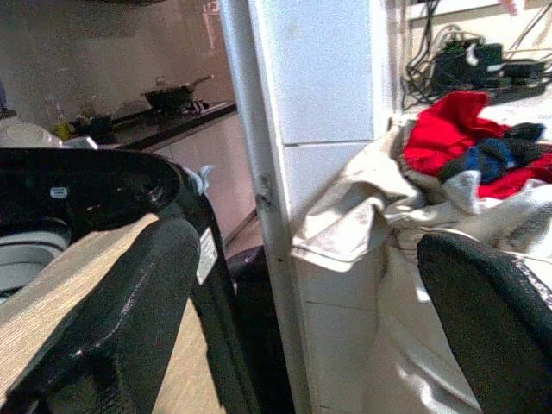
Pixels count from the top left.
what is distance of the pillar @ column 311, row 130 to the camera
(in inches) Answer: I'd say 18.2 in.
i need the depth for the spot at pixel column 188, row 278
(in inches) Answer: 3.8 in from the camera.
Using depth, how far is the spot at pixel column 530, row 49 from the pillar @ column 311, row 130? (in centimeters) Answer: That's roughly 84.7 cm.
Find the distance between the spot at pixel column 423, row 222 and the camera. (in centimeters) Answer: 34.8 cm.
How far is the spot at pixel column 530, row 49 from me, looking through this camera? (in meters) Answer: It's about 0.920 m away.
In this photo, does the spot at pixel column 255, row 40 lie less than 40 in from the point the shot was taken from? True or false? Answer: true
